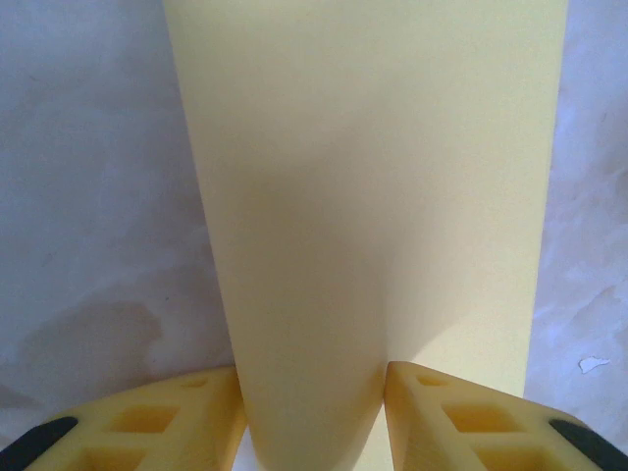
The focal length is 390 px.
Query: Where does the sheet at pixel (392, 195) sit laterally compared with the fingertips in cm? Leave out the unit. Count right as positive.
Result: 1.8
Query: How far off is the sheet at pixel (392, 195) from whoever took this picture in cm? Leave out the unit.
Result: 8.6
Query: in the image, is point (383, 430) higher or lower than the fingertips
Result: lower
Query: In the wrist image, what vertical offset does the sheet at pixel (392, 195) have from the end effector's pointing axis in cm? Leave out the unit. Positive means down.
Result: -4.3
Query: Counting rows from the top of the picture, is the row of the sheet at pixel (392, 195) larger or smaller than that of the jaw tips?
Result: smaller
